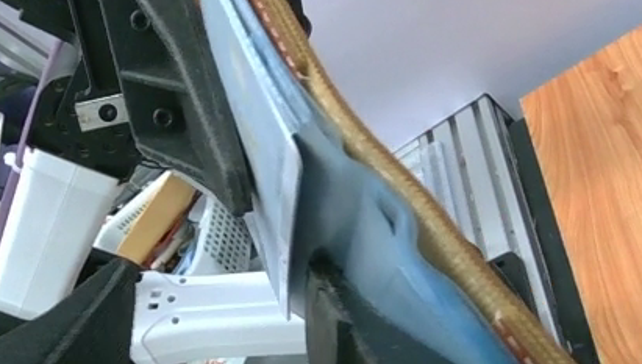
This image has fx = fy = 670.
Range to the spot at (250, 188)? 143 mm
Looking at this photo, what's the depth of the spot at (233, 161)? 142 mm
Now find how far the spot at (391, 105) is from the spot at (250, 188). 621 mm
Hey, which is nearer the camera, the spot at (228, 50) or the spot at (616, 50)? the spot at (228, 50)
